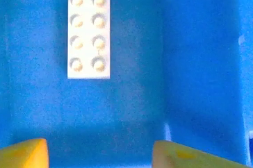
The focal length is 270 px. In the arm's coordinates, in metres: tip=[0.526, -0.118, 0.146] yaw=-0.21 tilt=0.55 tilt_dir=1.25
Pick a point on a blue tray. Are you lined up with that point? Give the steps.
Blue tray: at (200, 28)
Spot straight below the gripper: (90, 108)
Gap right in the image ≈ 0.061 m
Gap up in the image ≈ 0.054 m
Image right, in the arm's axes = (cos(yaw), sin(yaw)) = (cos(-0.21), sin(-0.21)) = (0.978, -0.208)
Image up, in the arm's axes = (-sin(yaw), cos(yaw)) = (0.208, 0.978)
Move = gap right × image right + gap up × image up = 0.061 × (0.978, -0.208) + 0.054 × (0.208, 0.978) = (0.071, 0.040) m
Goal = tip + move = (0.526, -0.118) + (0.071, 0.040) = (0.597, -0.078) m
Length of the move = √(0.071² + 0.040²) = 0.081 m
Lined up (within 0.02 m)? 0.081 ≥ 0.02, so no
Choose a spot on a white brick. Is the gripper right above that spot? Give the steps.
White brick: at (88, 35)
Spot straight below the gripper: (90, 108)
Gap right in the image ≈ -0.002 m
Gap up in the image ≈ 0.057 m
Image right, in the arm's axes = (cos(yaw), sin(yaw)) = (cos(-0.21), sin(-0.21)) = (0.978, -0.208)
Image up, in the arm's axes = (-sin(yaw), cos(yaw)) = (0.208, 0.978)
Move = gap right × image right + gap up × image up = -0.002 × (0.978, -0.208) + 0.057 × (0.208, 0.978) = (0.010, 0.056) m
Goal = tip + move = (0.526, -0.118) + (0.010, 0.056) = (0.536, -0.062) m
Length of the move = √(0.010² + 0.056²) = 0.057 m
Lined up (within 0.02 m)? 0.057 ≥ 0.02, so no
